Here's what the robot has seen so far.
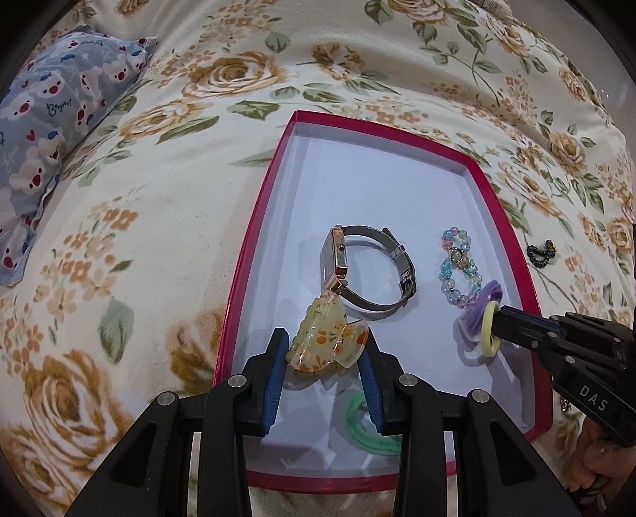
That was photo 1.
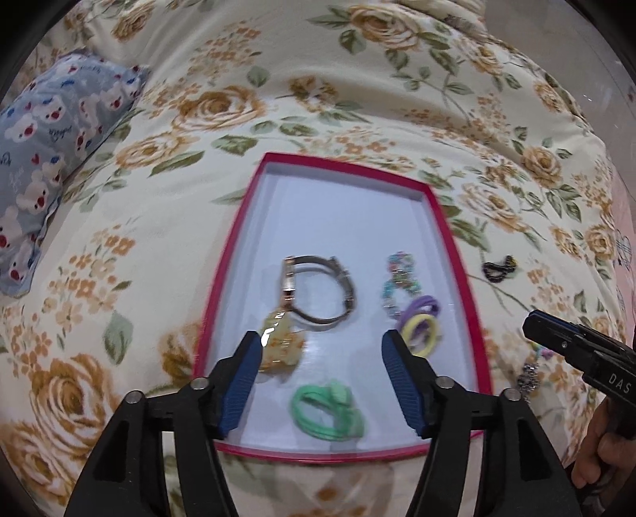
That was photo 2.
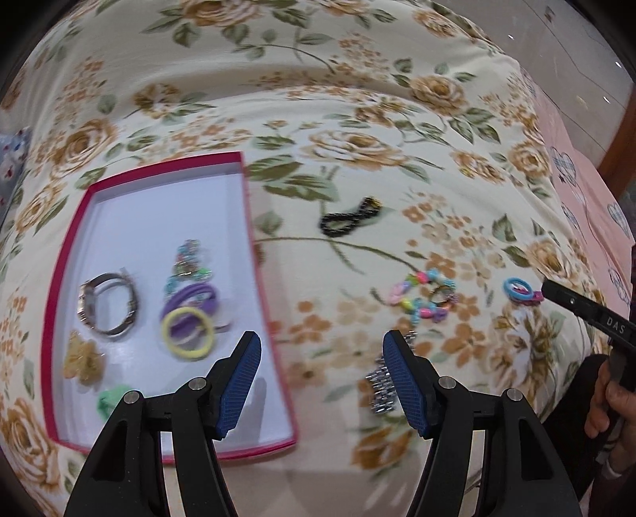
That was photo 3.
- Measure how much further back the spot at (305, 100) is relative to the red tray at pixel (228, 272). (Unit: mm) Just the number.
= 205
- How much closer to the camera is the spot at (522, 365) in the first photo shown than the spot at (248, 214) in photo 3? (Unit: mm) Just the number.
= 89
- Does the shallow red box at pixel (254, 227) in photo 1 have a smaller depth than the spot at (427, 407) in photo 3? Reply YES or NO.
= NO
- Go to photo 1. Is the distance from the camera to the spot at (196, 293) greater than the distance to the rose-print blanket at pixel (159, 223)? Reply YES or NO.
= NO
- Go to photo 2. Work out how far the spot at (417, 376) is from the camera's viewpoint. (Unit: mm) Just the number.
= 79
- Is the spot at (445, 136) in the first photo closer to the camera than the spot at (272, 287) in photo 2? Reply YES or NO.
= NO
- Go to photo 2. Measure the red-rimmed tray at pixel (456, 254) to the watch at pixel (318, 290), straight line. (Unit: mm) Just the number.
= 145
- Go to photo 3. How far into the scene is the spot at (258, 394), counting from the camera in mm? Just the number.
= 144
